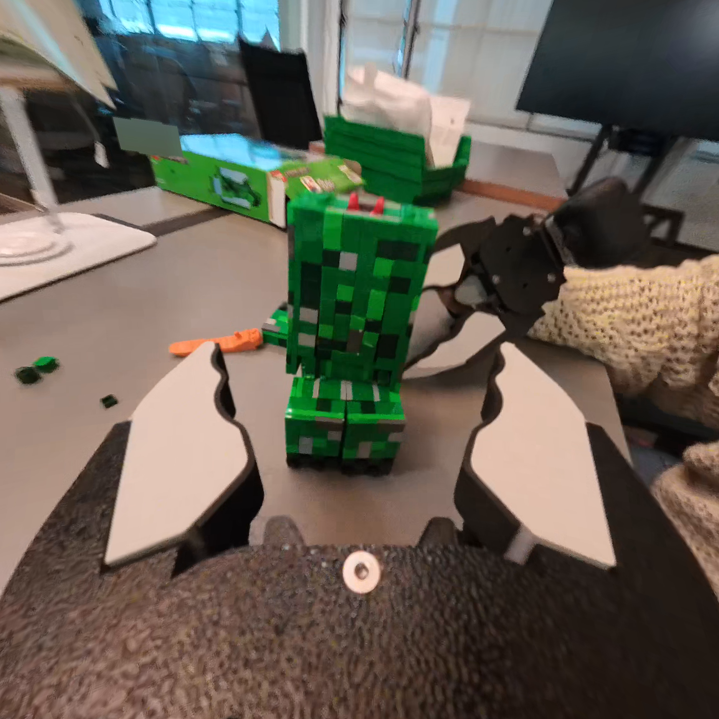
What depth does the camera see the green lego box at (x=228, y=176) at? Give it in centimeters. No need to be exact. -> 49 centimeters
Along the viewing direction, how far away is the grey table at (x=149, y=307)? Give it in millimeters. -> 302 millimeters
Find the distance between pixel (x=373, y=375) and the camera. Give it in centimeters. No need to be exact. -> 18 centimeters
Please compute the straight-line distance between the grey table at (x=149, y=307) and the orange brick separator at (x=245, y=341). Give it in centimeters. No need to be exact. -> 12 centimeters
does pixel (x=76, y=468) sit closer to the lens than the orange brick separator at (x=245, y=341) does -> yes
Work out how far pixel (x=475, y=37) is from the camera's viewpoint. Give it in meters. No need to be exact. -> 3.06 meters
